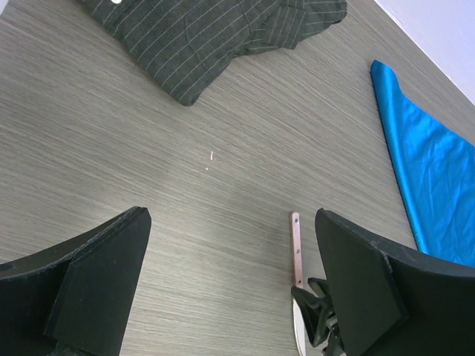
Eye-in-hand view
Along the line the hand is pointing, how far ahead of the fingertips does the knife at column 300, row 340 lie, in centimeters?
approximately 1.0 cm

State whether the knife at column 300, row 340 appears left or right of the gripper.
right

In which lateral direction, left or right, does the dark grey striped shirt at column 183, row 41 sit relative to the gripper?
left

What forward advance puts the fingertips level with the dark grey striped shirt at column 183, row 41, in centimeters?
approximately 22.3 cm

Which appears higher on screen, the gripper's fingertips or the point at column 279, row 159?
the point at column 279, row 159

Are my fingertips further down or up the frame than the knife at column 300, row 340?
up

